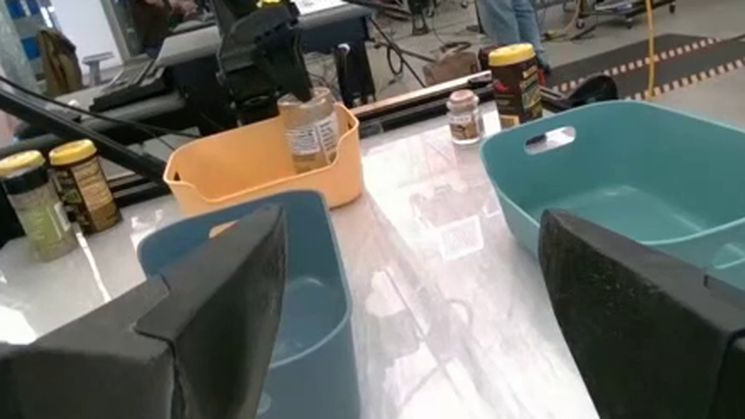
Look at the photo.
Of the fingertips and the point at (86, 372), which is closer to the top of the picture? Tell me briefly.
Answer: The fingertips are closer to the top edge than the point at (86, 372).
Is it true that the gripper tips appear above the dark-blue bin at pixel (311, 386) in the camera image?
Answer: Yes.
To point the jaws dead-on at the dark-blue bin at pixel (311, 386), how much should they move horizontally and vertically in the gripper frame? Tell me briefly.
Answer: The gripper should go 3.9 cm left and 15.9 cm down.
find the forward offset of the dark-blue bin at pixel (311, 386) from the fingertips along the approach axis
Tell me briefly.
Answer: Approximately 11.6 cm.
